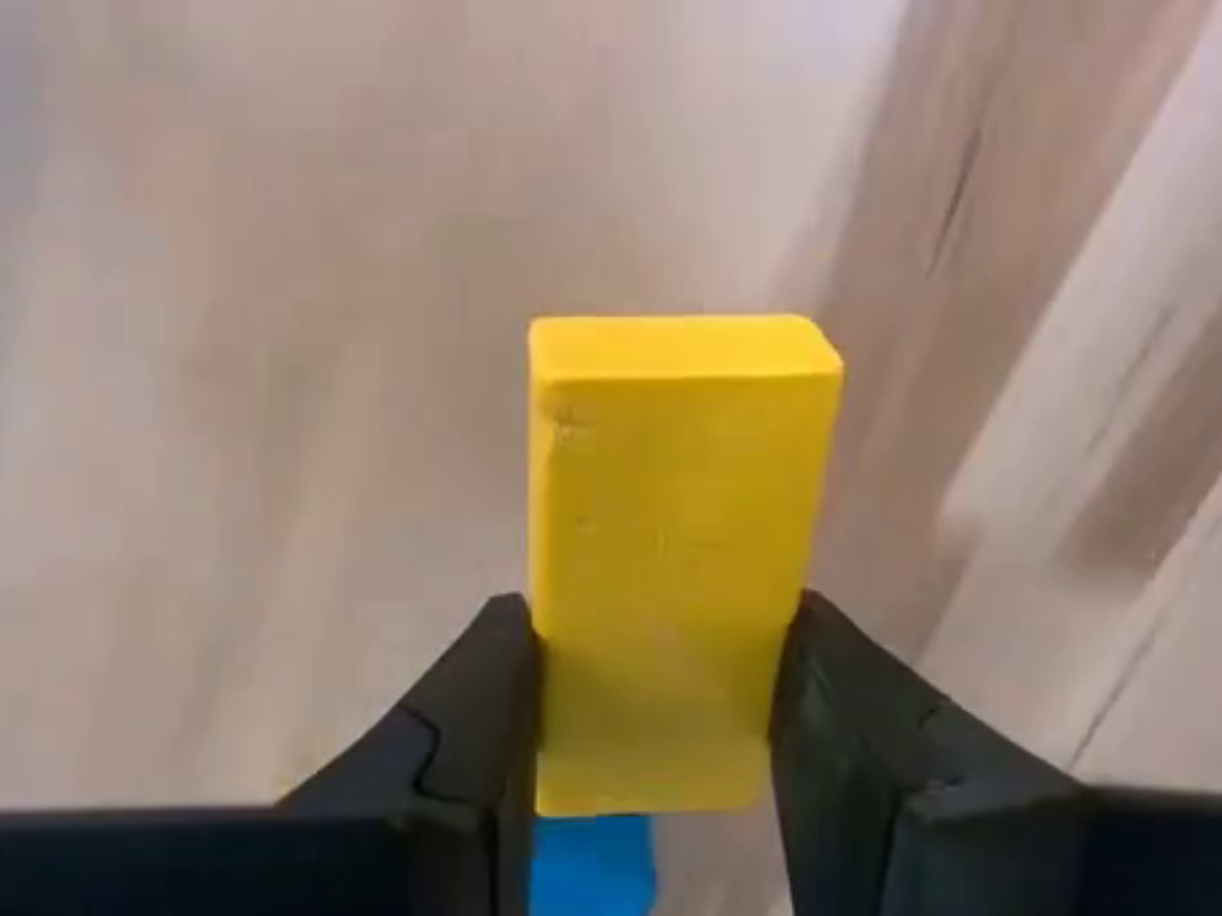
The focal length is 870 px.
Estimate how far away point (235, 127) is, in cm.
13.5
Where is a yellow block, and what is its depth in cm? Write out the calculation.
Position in the image: (680, 538)
Endpoints: (530, 564), (807, 566)
Apparent size = sqrt((807 - 530)^2 + (566 - 564)^2) = 277 px
True size ≈ 2.7 cm
Depth = focal length * true size / apparent size = 870 * 2.7 / 277 = 8.5 cm
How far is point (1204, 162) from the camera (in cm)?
13.9
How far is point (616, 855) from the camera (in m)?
0.143
